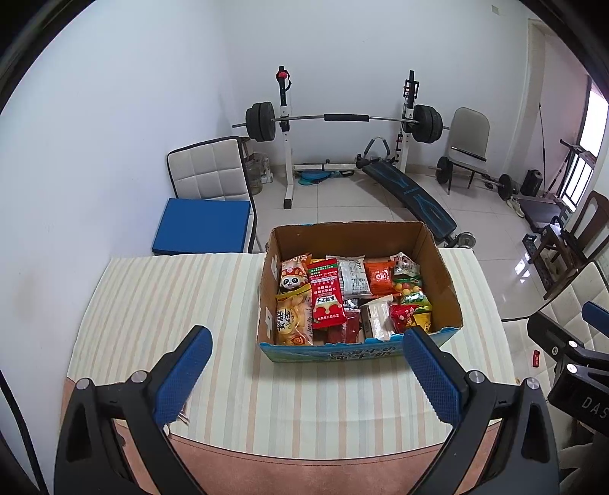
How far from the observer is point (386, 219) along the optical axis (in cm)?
165.7

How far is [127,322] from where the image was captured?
1.493ft

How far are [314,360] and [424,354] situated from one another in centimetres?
32.0

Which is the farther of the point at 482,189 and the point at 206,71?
the point at 482,189

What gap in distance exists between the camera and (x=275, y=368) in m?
0.39

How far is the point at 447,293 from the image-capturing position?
1.169ft

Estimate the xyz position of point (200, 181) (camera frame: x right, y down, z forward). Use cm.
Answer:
(-51.3, -37.0, 101.7)

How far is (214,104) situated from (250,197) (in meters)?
0.87

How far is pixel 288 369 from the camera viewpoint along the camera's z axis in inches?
15.10

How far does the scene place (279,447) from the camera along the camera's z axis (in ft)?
0.95

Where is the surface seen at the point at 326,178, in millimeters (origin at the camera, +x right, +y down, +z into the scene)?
(187, -724, 2077)

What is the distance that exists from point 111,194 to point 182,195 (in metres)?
0.48

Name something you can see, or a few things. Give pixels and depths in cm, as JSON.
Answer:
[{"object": "striped tablecloth", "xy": [160, 297], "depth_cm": 50.4}, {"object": "open cardboard box", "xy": [443, 274], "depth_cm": 37.2}, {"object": "blue cushion", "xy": [201, 225], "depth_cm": 95.1}, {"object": "red packet", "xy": [326, 293], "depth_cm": 40.9}, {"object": "barbell rack", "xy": [285, 119], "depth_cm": 149.3}, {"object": "yellow puff bag", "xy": [290, 320], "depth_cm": 38.9}]

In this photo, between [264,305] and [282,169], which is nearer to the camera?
[264,305]

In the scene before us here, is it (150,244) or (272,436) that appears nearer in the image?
(272,436)

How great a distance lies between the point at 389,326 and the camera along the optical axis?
1.252ft

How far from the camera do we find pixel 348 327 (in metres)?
0.39

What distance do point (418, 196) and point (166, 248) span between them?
1638 millimetres
